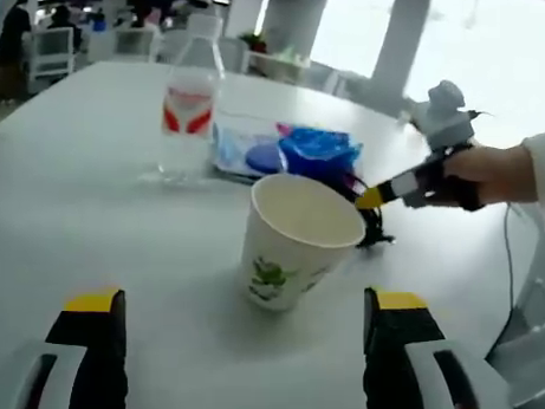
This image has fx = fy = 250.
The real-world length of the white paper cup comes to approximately 87 mm.
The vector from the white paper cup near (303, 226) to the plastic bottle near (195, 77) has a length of 157 mm.
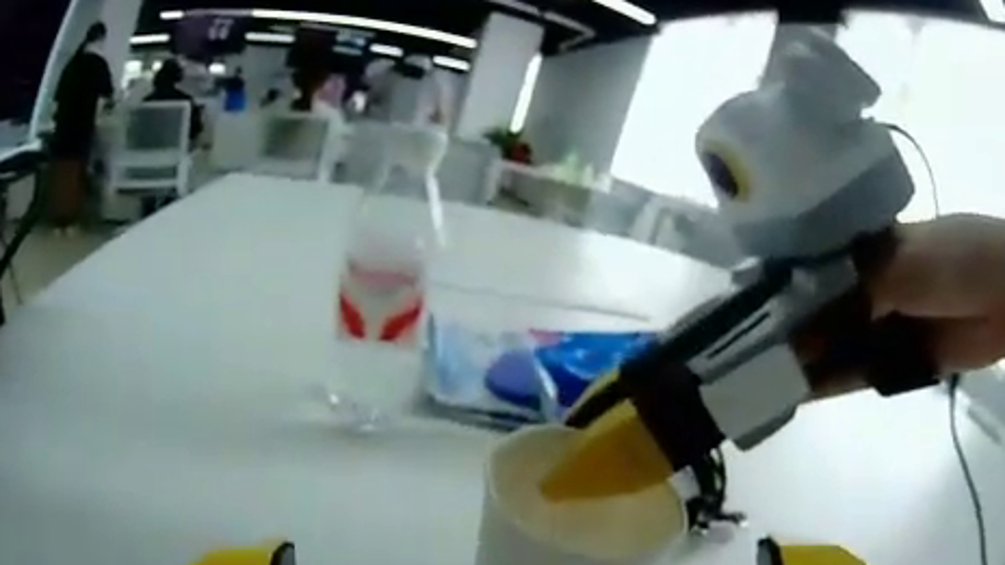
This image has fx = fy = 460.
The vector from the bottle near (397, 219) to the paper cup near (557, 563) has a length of 174 mm.
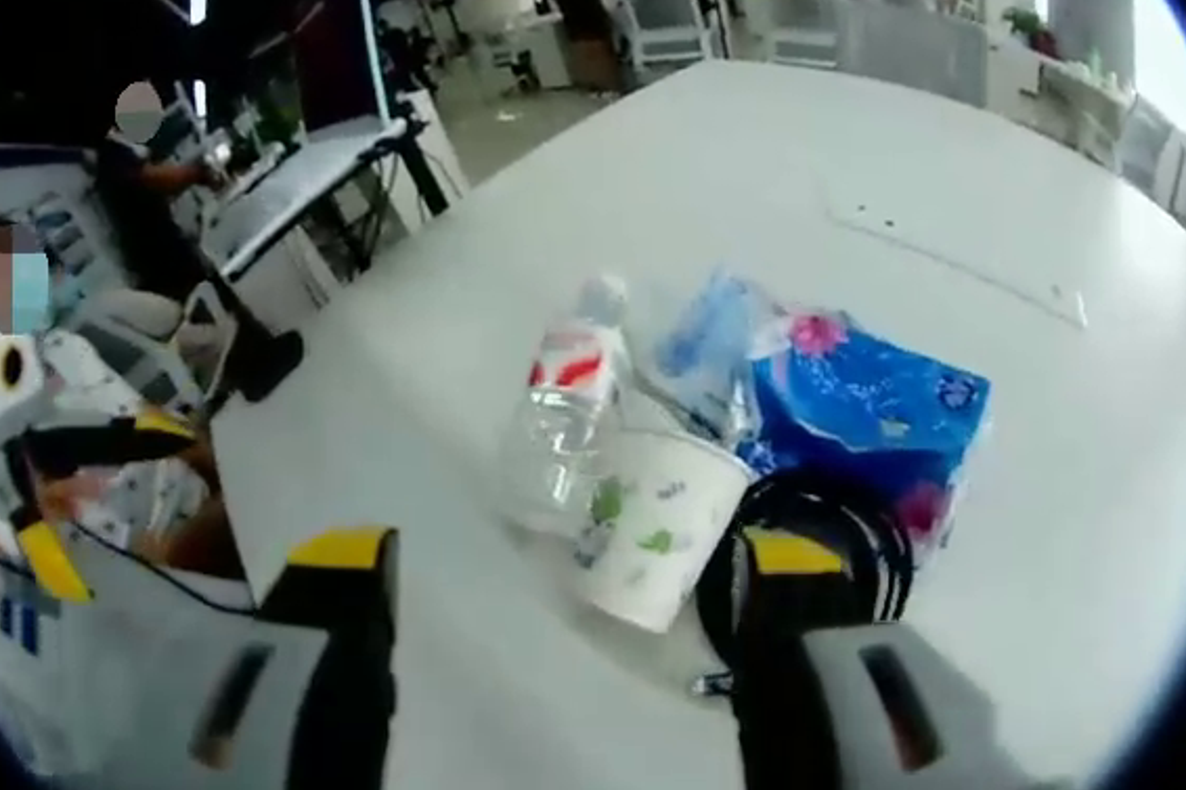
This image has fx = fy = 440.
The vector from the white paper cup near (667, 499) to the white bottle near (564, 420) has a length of 74 mm.
